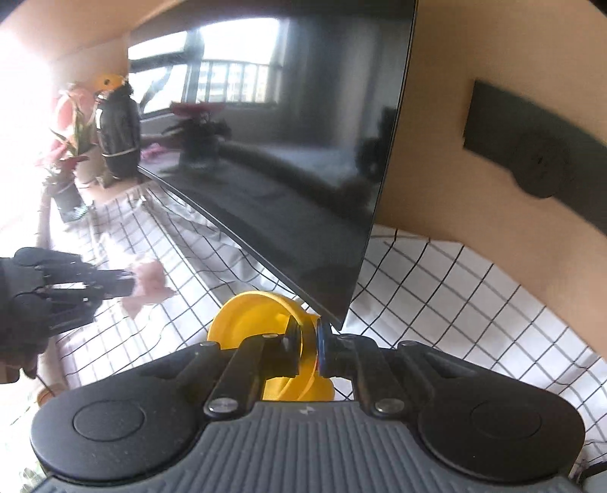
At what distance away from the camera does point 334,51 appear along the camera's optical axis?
214 millimetres

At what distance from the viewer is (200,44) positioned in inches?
13.64

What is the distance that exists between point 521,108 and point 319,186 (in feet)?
0.804

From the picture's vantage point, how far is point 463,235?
33.6 centimetres

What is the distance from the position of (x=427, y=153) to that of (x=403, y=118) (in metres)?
0.057

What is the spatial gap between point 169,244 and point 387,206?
422mm

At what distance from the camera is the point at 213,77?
1.188ft

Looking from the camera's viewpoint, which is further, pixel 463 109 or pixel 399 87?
pixel 463 109

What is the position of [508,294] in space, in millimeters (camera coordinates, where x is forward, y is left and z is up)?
(304, -270, -56)

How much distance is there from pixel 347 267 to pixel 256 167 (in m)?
0.180

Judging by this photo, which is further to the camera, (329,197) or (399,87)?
(329,197)

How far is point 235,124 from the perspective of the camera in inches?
14.48

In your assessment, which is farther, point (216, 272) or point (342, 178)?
point (216, 272)

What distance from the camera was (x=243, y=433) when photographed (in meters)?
0.047

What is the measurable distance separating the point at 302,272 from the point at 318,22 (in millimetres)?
305

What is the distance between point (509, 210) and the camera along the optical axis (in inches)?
10.68

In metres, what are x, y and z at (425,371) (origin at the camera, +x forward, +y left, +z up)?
(0.067, -0.033, -0.032)

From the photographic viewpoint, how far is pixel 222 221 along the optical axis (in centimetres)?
51.3

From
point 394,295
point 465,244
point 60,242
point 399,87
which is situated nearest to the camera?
point 399,87

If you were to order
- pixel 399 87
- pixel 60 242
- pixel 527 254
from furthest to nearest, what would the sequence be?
pixel 60 242 > pixel 527 254 > pixel 399 87

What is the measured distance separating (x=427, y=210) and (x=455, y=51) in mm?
218

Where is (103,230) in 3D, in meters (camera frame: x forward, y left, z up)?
(0.632, 0.545, 0.059)

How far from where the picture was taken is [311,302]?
393 mm
